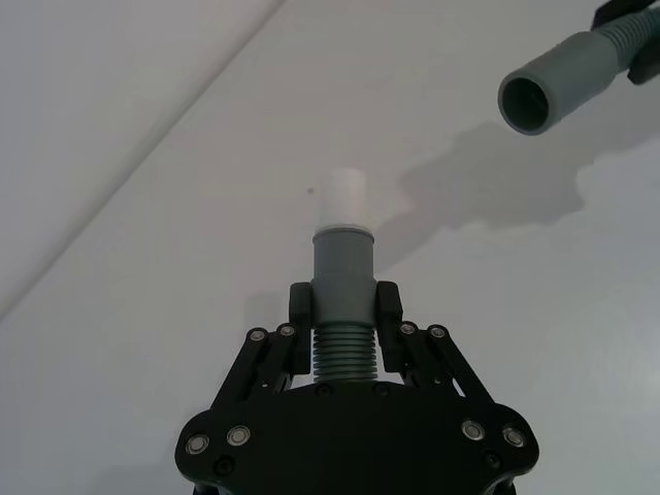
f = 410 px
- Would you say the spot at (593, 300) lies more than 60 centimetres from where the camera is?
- nope
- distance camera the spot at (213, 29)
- Maybe 39.8 centimetres.
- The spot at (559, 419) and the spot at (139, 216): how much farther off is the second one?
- by 9.3 centimetres
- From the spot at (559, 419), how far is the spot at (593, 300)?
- About 8.8 centimetres.
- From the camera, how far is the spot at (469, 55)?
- Depth: 41.5 centimetres.
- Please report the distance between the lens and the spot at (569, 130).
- I'd estimate 35.6 centimetres.
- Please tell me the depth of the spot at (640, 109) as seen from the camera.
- Roughly 36.5 centimetres.
